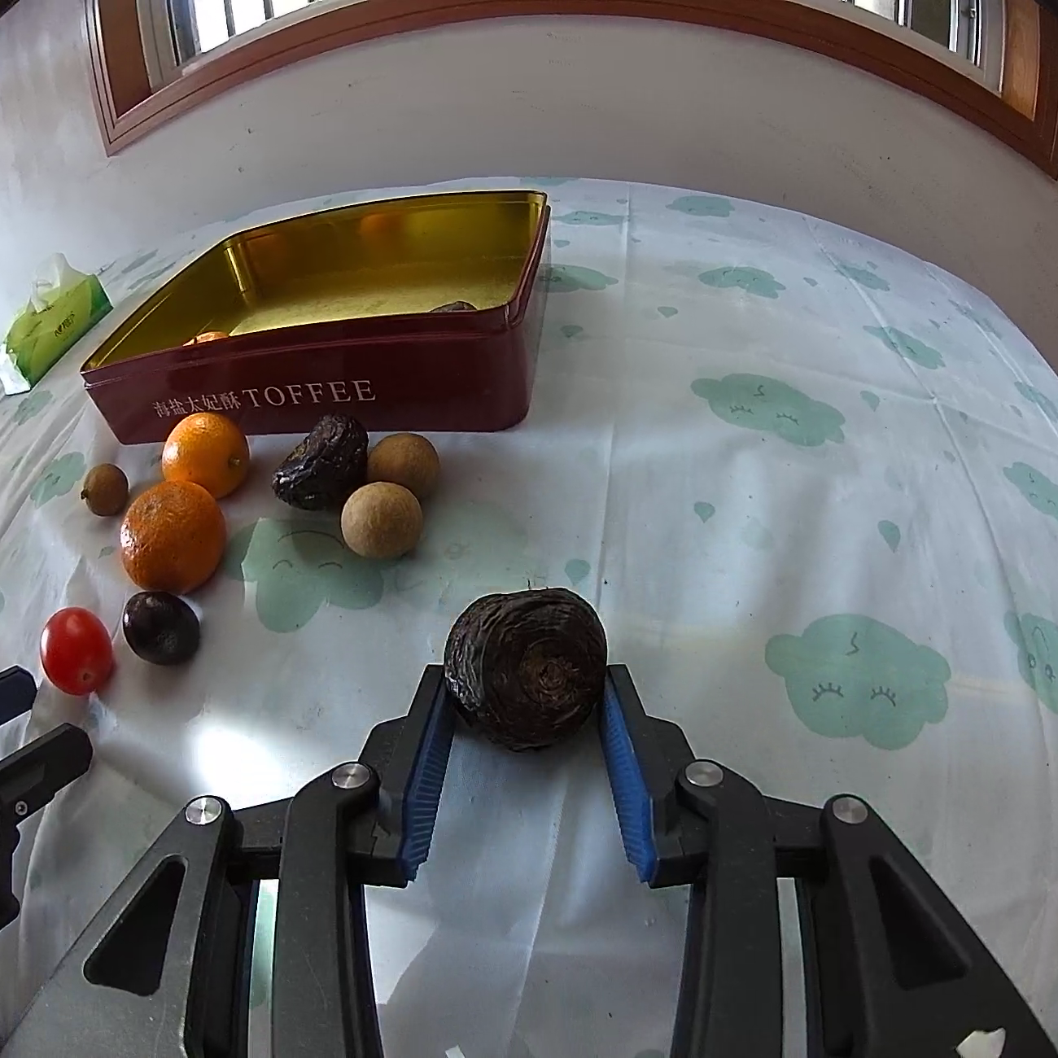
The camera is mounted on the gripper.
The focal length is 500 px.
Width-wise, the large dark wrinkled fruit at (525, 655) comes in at 37 mm.
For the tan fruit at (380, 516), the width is 25 mm.
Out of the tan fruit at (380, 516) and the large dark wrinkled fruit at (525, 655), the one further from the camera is the tan fruit.
